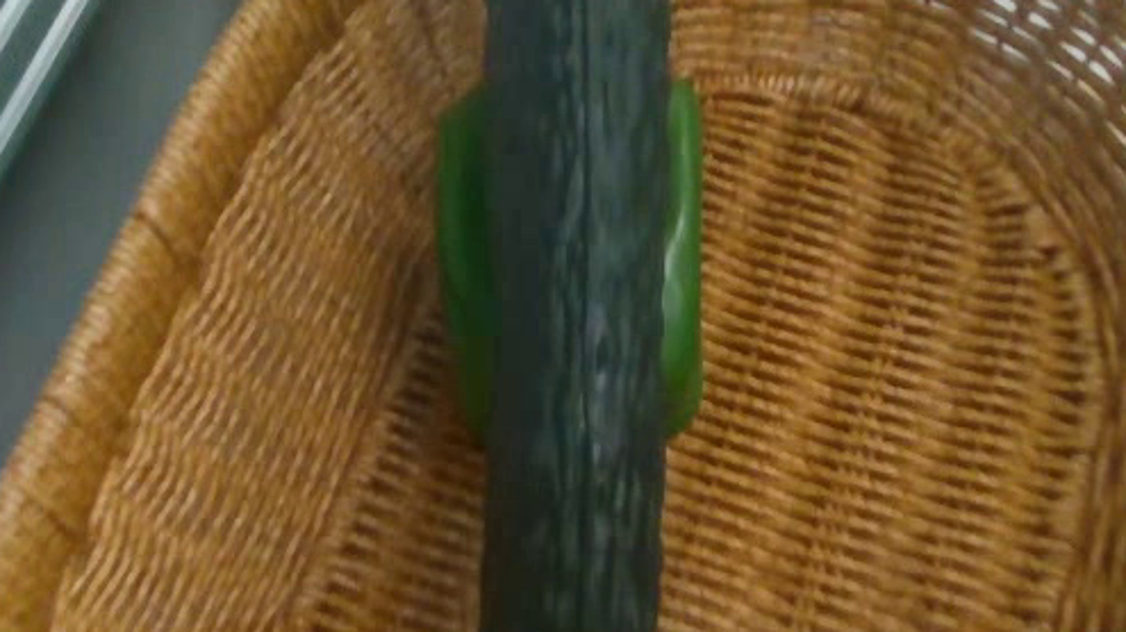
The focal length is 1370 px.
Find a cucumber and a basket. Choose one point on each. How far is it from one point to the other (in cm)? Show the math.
Cucumber: pixel (576, 82), depth ≈ 26.4 cm
Basket: pixel (949, 471), depth ≈ 33.2 cm
Offset across the image ≈ 11.9 cm
Depth offset = 33.2 − 26.4 = 6.8 cm
Total distance = √(offset across the image² + depth offset²) = √(11.9² + 6.8²) = 13.7 cm
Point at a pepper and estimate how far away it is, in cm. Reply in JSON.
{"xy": [465, 260], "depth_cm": 30.0}
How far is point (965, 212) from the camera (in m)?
0.359
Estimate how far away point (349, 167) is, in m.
0.356
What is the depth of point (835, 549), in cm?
32.8
